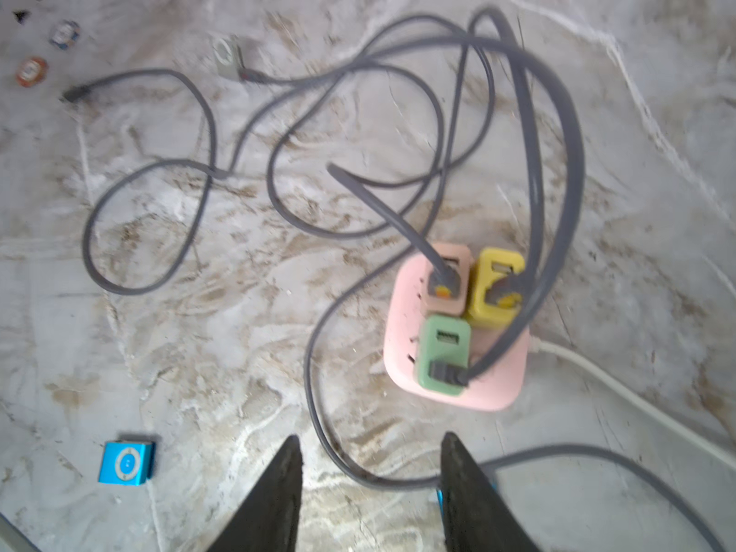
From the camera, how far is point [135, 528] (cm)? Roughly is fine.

25

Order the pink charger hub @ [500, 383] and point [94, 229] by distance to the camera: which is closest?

pink charger hub @ [500, 383]

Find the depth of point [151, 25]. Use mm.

381

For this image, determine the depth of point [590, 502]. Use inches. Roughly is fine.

8

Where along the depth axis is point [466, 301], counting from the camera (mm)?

188

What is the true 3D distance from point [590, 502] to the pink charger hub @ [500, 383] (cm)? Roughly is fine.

10

